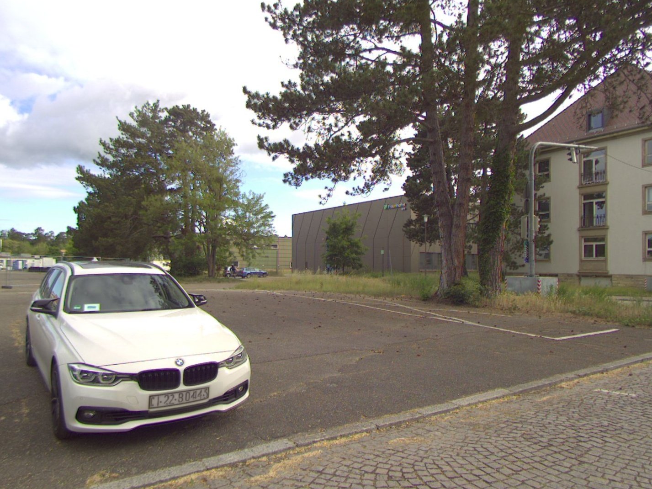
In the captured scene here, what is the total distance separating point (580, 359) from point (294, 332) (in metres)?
5.02

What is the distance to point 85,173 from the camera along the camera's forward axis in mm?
43007

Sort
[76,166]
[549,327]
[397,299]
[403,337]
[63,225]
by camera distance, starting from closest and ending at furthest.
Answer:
[403,337]
[549,327]
[397,299]
[76,166]
[63,225]

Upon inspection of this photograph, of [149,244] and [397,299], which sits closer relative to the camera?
[397,299]

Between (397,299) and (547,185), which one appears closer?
(397,299)

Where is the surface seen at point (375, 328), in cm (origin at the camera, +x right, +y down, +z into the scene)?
(108, 179, 1004)

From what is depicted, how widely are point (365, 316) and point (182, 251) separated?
36.9m

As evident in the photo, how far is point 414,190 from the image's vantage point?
138 ft

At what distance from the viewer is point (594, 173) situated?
43277mm

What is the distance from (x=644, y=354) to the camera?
331 inches

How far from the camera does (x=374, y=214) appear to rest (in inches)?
2396

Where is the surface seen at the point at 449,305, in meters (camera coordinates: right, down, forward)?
(3.93, 1.91, 14.79)

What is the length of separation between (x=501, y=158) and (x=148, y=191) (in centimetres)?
3887

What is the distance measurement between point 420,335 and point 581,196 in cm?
3890

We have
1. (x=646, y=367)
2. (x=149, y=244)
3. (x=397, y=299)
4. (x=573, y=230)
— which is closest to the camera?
(x=646, y=367)

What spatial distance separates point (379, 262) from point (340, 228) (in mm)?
15108

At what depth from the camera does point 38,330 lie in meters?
4.47

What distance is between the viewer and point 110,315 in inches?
174

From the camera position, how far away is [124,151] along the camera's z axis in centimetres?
4701

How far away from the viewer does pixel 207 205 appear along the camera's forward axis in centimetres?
4231

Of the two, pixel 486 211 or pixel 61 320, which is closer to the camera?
pixel 61 320

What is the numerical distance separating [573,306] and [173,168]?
3785cm

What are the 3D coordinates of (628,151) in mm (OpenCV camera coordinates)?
(23728, -7049, 37824)
